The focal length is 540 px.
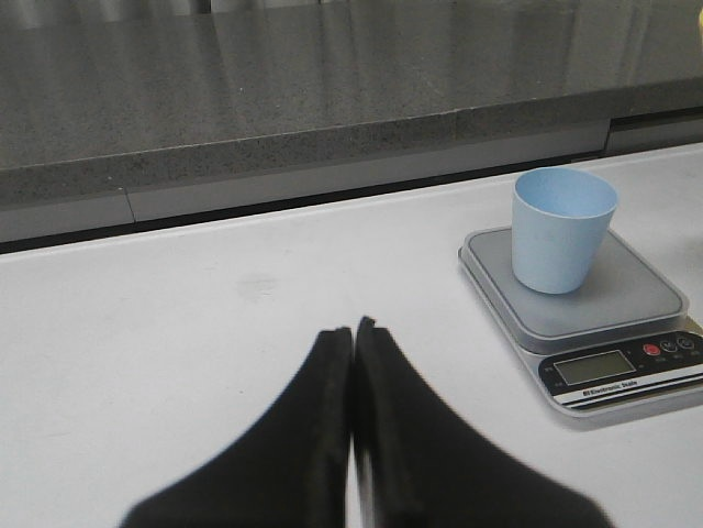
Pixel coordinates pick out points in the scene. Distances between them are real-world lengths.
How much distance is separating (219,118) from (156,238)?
0.505 feet

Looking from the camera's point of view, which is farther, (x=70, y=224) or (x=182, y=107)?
(x=182, y=107)

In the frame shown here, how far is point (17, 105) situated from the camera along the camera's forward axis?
676mm

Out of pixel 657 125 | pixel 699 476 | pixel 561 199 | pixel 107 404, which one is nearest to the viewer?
pixel 699 476

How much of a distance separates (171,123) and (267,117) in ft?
0.352

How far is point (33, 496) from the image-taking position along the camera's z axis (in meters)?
0.356

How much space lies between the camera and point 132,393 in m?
0.423

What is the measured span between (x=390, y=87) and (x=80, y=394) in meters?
0.482

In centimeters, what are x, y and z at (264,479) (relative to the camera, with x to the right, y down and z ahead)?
(-1.0, 2.8, 6.3)

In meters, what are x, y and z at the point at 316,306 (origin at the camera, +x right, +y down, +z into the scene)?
(-0.033, 0.062, 0.497)

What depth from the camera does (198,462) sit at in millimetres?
372

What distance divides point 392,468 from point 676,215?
635mm

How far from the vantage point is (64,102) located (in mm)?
677

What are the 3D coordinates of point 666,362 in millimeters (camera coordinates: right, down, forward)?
(232, 91, 402)

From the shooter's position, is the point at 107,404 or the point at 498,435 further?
the point at 107,404

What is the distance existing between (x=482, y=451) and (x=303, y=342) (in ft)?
1.308

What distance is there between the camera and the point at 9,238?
1.912ft

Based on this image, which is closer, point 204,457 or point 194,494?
point 194,494

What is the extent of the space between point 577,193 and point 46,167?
1.636ft

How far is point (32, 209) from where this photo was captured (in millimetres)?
571

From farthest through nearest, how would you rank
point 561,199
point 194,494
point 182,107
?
point 182,107
point 561,199
point 194,494

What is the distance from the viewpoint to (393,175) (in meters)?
0.656

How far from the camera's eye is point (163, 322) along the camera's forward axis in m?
0.487
